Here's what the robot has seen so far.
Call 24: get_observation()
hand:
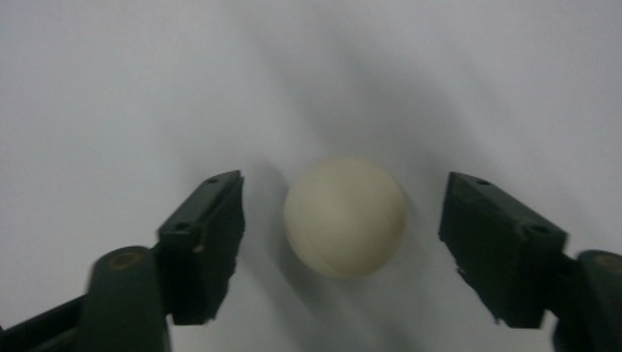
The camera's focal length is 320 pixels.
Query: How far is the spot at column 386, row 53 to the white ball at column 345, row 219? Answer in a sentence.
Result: The spot at column 386, row 53 and the white ball at column 345, row 219 are 8.1 cm apart.
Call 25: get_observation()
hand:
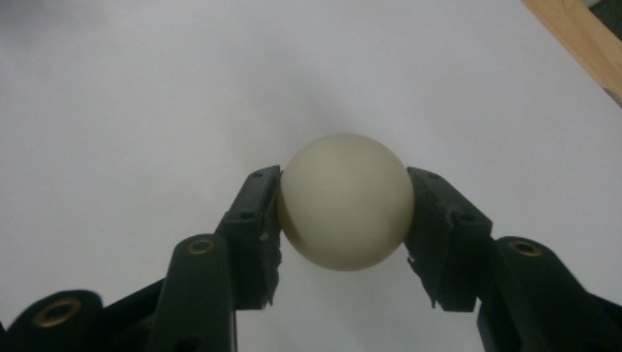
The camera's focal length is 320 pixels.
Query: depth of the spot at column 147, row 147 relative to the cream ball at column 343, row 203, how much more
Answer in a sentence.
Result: In this image, the spot at column 147, row 147 is behind the cream ball at column 343, row 203 by roughly 15.3 cm.
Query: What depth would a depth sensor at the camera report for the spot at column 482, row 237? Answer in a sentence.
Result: The distance from the camera to the spot at column 482, row 237 is 7.1 cm.
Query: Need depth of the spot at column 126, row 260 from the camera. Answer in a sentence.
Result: The spot at column 126, row 260 sits 21.2 cm from the camera.
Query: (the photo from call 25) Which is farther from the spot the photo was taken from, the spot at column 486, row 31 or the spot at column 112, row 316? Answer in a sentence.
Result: Between the spot at column 486, row 31 and the spot at column 112, row 316, the more distant from the lens is the spot at column 486, row 31.
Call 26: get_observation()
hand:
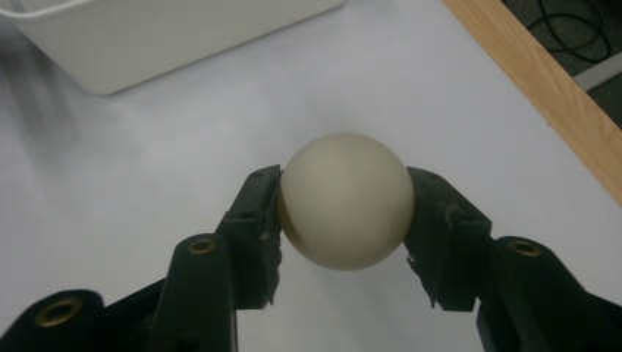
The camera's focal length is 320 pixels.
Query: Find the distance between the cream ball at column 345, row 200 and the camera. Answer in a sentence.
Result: The depth of the cream ball at column 345, row 200 is 8.1 cm.
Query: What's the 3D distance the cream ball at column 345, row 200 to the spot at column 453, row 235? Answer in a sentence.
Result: The distance from the cream ball at column 345, row 200 to the spot at column 453, row 235 is 2.6 cm.
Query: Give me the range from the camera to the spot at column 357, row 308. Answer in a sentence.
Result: In this image, the depth of the spot at column 357, row 308 is roughly 24.4 cm.
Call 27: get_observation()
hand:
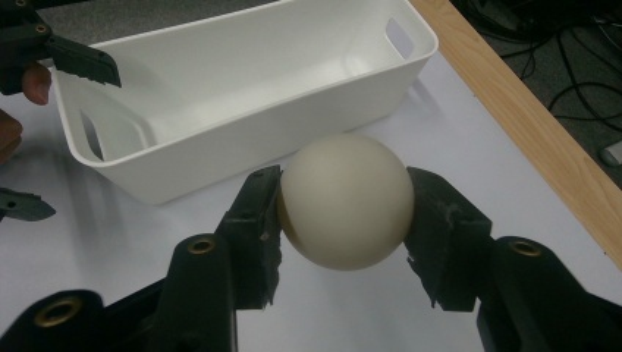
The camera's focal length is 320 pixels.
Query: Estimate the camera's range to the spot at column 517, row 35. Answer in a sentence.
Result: The range from the camera to the spot at column 517, row 35 is 134.1 cm.
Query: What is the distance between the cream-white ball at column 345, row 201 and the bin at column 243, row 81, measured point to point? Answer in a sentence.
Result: The straight-line distance between the cream-white ball at column 345, row 201 and the bin at column 243, row 81 is 27.0 cm.
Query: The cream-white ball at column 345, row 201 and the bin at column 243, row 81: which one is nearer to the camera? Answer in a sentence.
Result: Of the cream-white ball at column 345, row 201 and the bin at column 243, row 81, the lower depth value goes to the cream-white ball.
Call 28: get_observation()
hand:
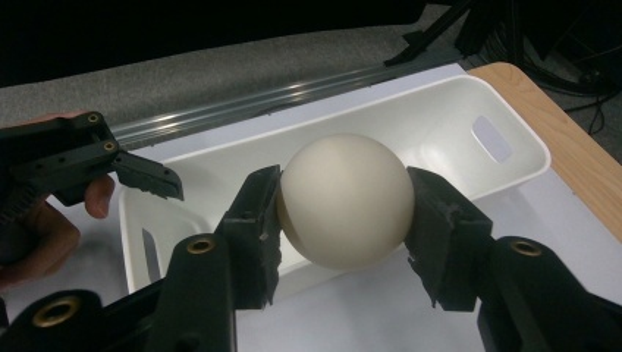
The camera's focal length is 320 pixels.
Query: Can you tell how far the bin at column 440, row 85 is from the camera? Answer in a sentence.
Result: In this image, the depth of the bin at column 440, row 85 is roughly 25.2 cm.
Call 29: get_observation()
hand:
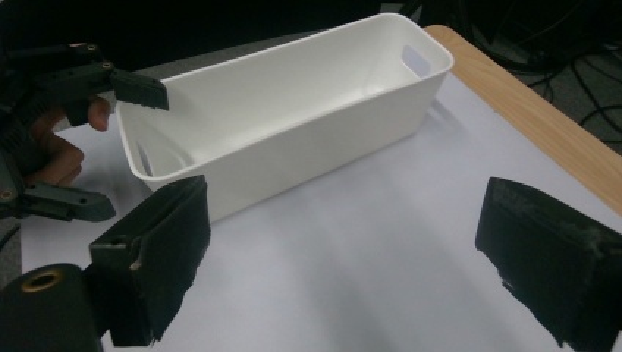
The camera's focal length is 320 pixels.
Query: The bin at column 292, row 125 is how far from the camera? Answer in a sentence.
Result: The bin at column 292, row 125 sits 23.4 cm from the camera.
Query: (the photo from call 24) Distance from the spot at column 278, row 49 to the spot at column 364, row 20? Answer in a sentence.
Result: The vector from the spot at column 364, row 20 to the spot at column 278, row 49 has a length of 4.0 cm.
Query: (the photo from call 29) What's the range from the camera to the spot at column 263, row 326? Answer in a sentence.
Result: Seen from the camera, the spot at column 263, row 326 lies at a depth of 24.8 cm.
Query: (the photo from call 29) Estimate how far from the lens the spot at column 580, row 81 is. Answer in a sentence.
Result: By my estimate, the spot at column 580, row 81 is 135.0 cm from the camera.
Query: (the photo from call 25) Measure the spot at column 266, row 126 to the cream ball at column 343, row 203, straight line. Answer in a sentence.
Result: A straight line from the spot at column 266, row 126 to the cream ball at column 343, row 203 would be 18.3 cm long.
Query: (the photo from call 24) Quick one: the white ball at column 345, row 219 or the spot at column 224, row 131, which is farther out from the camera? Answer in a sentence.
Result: Depth comparison of the spot at column 224, row 131 and the white ball at column 345, row 219: the farther is the spot at column 224, row 131.
